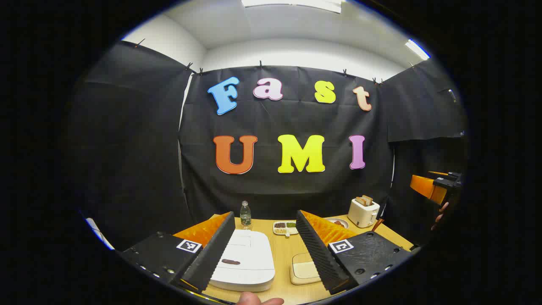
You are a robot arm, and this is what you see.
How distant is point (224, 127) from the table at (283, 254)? ~952 mm
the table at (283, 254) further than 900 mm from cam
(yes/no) No
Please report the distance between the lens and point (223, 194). ~890 mm
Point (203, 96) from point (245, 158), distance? ~679 mm
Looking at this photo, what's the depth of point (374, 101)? ~804 mm
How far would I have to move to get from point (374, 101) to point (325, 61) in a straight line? ~646 mm
